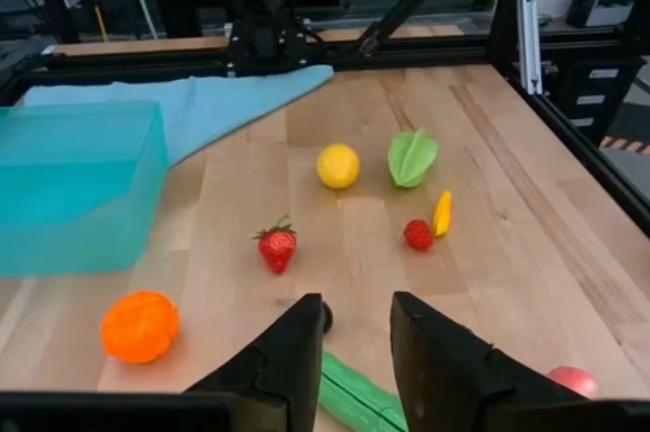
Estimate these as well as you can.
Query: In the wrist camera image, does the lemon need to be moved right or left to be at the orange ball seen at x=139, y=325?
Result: Left.
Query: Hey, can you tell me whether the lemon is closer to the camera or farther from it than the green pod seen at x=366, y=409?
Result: Farther.
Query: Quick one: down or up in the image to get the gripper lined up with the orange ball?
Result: Down.
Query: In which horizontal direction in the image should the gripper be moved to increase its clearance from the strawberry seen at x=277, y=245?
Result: Right.
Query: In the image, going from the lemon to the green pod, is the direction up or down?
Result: Down.
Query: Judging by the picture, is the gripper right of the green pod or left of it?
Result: Left.
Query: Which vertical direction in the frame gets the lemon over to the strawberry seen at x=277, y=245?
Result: Down.
